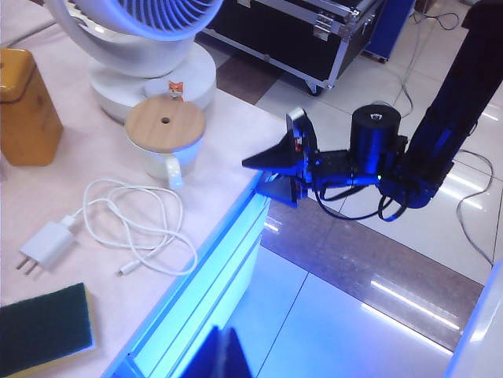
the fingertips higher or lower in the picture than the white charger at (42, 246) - lower
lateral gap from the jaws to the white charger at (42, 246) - 24.3 cm to the left
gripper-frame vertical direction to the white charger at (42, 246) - down
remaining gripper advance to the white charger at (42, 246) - 26.3 cm
